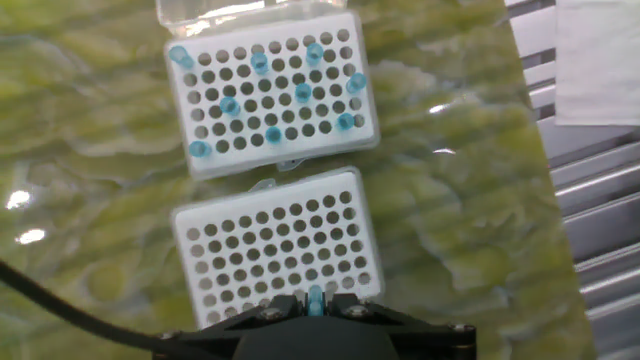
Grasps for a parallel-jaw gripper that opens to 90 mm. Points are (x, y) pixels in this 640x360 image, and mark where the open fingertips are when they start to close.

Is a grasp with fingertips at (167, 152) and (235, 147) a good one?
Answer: Yes

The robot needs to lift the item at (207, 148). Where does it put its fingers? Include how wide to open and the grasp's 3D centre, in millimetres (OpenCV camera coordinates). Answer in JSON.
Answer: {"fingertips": [[176, 165], [229, 135]], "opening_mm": 35, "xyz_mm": [-71, -15, 266]}

